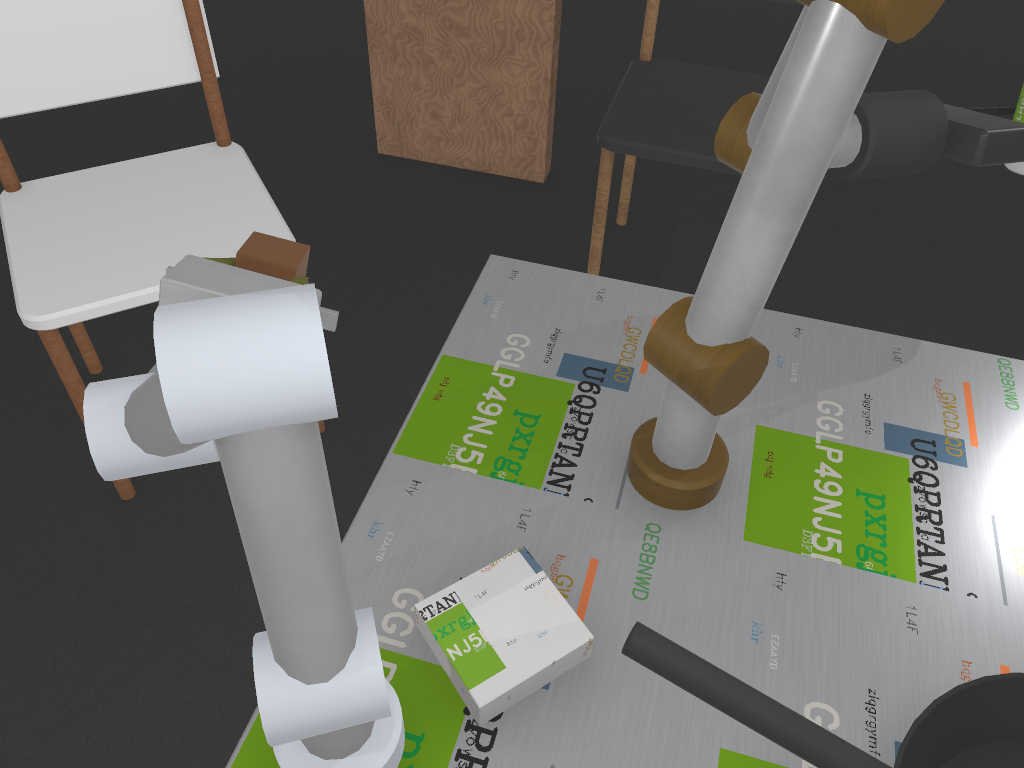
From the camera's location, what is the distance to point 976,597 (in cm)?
62.1

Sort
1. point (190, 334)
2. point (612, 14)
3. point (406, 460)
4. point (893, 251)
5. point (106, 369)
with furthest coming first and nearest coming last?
point (612, 14) → point (893, 251) → point (106, 369) → point (406, 460) → point (190, 334)

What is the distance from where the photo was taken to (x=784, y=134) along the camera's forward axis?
0.481 metres

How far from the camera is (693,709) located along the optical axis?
555 mm

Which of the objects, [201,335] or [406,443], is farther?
[406,443]

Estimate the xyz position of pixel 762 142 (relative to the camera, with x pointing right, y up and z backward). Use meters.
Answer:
(0.149, 0.143, -0.496)

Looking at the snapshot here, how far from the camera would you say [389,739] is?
1.643 feet

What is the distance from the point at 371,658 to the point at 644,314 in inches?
19.52

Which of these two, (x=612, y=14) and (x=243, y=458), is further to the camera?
(x=612, y=14)

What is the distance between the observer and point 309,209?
229.7 centimetres

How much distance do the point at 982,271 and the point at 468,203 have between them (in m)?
1.379

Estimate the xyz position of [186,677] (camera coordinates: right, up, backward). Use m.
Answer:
(-0.528, -0.476, -1.355)

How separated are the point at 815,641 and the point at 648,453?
181 millimetres

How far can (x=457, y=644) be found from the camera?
0.551 m

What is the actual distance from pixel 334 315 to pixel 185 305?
308 millimetres

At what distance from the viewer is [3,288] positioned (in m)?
2.024

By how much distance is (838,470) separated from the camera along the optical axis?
703mm

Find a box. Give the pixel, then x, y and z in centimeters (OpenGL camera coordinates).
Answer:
(502, 633), at (-0.6, -16.6, -55.7)
